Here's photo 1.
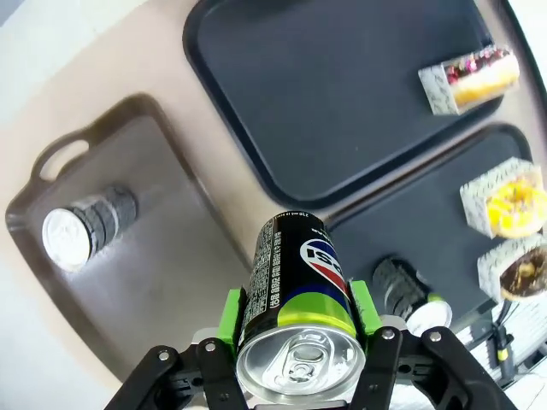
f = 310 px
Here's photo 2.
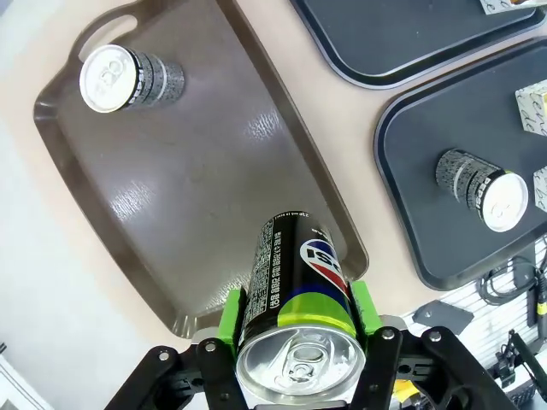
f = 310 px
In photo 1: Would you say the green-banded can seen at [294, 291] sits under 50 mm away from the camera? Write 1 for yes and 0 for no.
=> 0
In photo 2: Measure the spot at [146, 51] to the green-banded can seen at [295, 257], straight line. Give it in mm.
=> 281 mm
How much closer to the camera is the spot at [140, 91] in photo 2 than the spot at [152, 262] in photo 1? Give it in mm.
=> 143 mm
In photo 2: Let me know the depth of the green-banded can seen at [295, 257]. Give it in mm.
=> 154 mm
